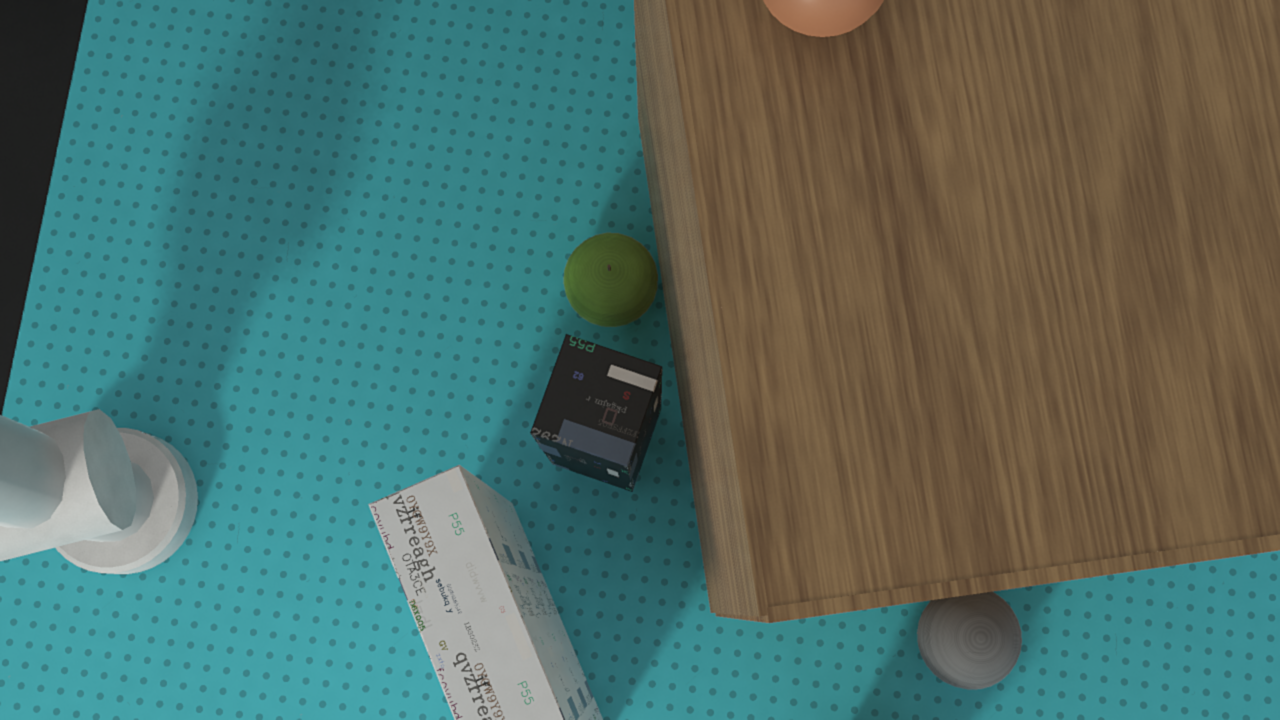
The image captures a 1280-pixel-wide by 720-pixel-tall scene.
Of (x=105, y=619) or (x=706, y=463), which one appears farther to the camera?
(x=105, y=619)

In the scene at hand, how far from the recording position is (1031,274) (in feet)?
1.89

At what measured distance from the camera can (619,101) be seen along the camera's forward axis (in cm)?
111.1

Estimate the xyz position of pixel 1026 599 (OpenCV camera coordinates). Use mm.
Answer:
(290, 180, 1038)

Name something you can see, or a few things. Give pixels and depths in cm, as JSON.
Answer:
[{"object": "ball", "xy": [969, 639], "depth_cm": 96.2}]

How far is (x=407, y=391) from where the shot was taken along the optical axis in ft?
3.51

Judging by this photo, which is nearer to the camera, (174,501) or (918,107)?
(918,107)

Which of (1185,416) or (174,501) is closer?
(1185,416)

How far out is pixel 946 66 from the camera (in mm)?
591

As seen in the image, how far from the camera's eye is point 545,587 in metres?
1.02

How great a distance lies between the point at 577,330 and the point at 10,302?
127.3cm

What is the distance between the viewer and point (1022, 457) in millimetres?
561

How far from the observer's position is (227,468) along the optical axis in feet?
3.48

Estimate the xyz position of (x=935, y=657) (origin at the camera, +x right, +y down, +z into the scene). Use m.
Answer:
(0.209, 0.210, 0.977)

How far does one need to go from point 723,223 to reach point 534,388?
1.673 feet

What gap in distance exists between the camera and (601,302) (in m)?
1.02

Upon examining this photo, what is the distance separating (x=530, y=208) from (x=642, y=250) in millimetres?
114

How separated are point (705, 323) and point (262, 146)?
60.2 cm
